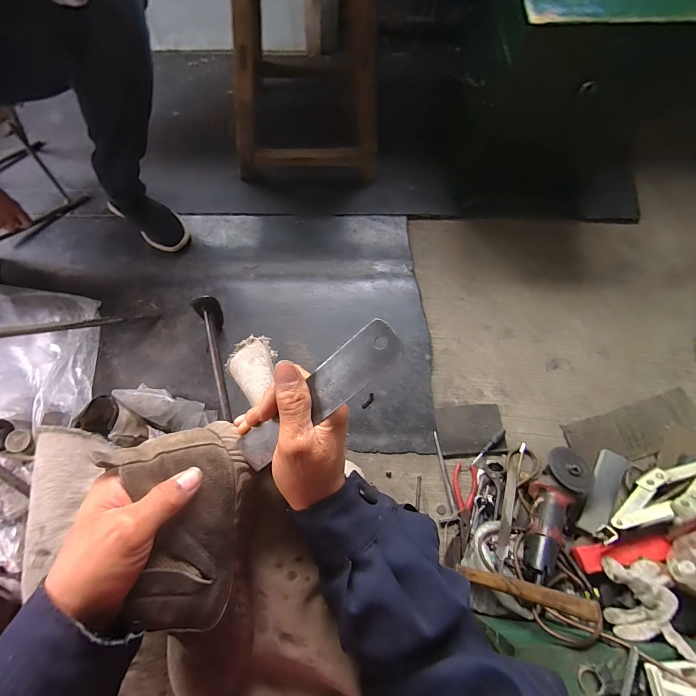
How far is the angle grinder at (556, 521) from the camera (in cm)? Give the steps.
Opposite edges: (574, 452), (523, 577)
Real span ≈ 26.6 cm
Span in pixels = sqrt((574 - 523)^2 + (577 - 452)^2) = 135 px
Focal length ≈ 350 px
Distance = focal length * real span / span in pixels = 350 * 26.6 / 135 = 69.0 cm
